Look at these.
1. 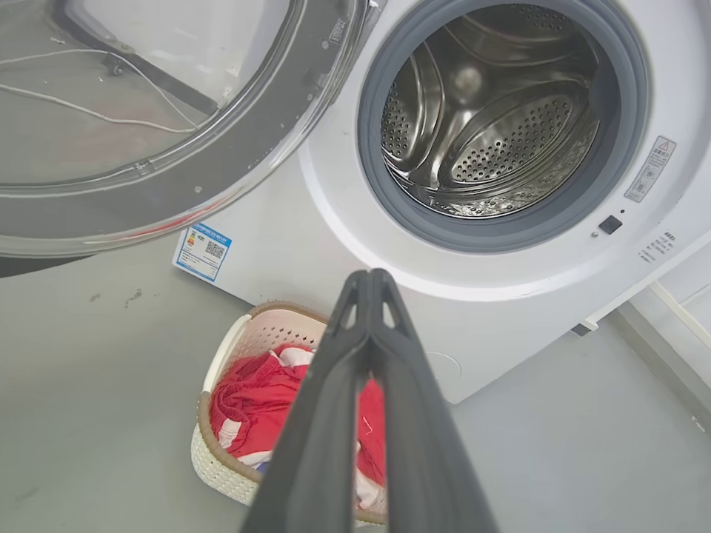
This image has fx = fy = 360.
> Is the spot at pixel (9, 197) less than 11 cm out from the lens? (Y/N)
N
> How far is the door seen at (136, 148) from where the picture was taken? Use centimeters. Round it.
about 28 cm
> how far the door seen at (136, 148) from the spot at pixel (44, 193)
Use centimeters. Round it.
about 7 cm
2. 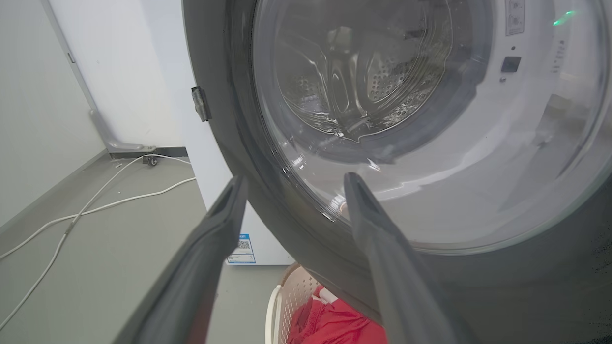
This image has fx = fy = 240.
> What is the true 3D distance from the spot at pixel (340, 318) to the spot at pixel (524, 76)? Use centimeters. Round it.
about 48 cm
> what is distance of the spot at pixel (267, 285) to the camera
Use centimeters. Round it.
about 58 cm
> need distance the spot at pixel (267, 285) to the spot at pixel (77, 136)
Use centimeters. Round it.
about 96 cm
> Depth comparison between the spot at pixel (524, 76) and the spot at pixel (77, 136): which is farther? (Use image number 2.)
the spot at pixel (77, 136)
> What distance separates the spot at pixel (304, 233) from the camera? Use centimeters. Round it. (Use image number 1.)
about 54 cm
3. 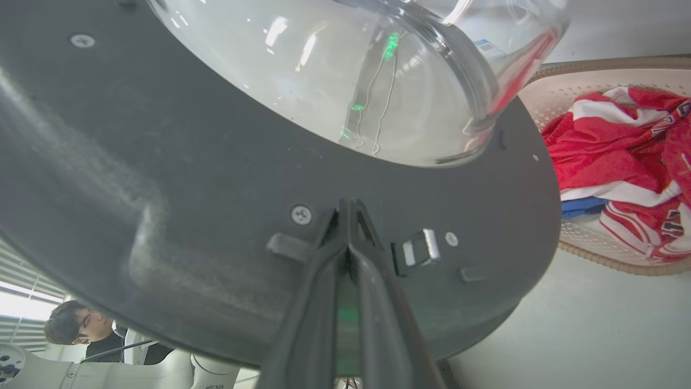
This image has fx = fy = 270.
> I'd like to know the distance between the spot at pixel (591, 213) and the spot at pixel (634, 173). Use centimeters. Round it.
about 9 cm
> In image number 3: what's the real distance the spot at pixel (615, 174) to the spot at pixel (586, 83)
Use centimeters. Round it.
about 14 cm
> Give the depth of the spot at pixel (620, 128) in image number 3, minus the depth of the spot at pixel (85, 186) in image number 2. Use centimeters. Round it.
-61 cm
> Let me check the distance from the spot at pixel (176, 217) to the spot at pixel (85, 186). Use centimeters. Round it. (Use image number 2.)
about 51 cm
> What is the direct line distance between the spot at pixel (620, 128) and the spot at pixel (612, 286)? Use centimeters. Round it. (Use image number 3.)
about 24 cm
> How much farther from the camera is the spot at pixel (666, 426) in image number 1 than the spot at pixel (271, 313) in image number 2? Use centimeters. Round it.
80 cm
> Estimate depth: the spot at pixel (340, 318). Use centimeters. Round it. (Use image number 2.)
about 42 cm
